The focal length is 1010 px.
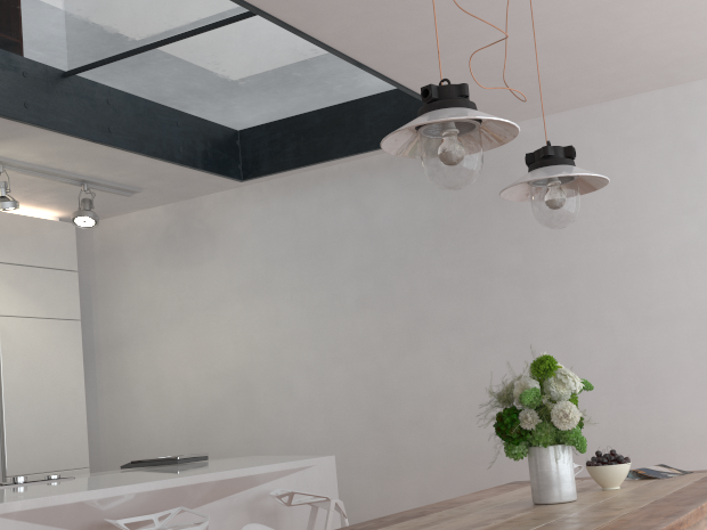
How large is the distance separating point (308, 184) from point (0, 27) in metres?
2.06

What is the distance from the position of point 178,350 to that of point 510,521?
4.06m

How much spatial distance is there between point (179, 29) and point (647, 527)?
318 cm

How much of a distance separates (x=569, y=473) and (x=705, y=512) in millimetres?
475

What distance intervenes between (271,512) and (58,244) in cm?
258

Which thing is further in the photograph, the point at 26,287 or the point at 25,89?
the point at 26,287

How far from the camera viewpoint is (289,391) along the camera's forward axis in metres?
5.88

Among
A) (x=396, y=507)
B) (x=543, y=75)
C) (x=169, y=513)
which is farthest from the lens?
(x=396, y=507)

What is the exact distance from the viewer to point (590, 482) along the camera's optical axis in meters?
3.52

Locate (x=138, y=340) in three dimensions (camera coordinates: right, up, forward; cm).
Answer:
(-137, -48, 649)

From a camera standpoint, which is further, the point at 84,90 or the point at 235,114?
the point at 235,114

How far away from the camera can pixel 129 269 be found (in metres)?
6.58

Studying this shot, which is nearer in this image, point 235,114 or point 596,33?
point 596,33

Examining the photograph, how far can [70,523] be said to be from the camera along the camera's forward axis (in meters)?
3.63

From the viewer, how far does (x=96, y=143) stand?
16.5 ft

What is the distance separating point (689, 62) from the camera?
15.0 ft

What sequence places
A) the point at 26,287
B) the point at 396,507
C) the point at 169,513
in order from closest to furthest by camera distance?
the point at 169,513
the point at 396,507
the point at 26,287

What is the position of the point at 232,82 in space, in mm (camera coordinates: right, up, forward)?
(-619, 931, 5249)

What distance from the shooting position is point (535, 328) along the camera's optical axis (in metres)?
5.15

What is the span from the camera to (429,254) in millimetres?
5496

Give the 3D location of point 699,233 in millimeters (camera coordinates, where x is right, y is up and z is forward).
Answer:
(1655, 153, 4774)

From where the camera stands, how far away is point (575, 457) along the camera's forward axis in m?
4.98

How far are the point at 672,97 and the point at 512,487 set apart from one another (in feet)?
7.44
